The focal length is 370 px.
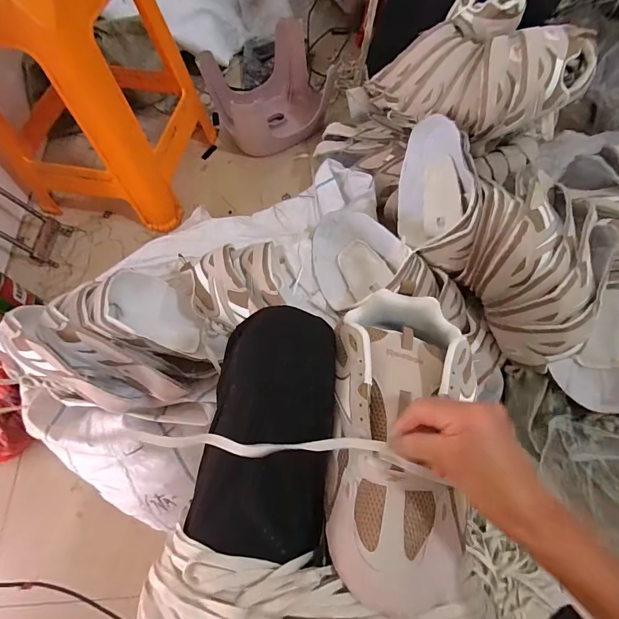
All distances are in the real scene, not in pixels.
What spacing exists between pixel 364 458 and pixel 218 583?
0.477 feet

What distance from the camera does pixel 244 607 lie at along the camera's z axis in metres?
0.277

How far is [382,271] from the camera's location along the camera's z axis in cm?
74.3

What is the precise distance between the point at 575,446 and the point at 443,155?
0.556 m

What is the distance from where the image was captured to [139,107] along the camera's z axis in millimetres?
1008

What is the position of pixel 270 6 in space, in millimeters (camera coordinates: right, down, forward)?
(-124, -949, 1166)

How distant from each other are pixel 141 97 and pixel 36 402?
2.696 feet

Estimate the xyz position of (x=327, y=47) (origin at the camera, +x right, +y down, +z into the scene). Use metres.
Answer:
(0.055, -0.803, 1.143)

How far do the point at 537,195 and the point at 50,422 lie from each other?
86.4 cm

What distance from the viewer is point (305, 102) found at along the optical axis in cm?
106.0

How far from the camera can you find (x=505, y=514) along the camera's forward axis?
0.235 m

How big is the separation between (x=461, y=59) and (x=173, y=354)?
69.7 centimetres

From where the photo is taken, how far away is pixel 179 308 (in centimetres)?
70.4

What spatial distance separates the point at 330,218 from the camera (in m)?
0.800

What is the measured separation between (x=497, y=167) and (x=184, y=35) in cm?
97.9

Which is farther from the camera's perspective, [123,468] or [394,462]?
[123,468]

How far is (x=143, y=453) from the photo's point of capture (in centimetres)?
56.9

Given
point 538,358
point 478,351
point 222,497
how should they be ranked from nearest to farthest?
1. point 222,497
2. point 538,358
3. point 478,351

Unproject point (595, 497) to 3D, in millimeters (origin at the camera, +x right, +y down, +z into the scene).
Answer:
(455, 299, 593)

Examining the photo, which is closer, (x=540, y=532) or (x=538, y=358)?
(x=540, y=532)

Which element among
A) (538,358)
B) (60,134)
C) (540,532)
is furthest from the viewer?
(60,134)

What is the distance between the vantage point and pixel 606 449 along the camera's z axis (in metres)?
0.604

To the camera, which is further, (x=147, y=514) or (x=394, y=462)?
(x=147, y=514)
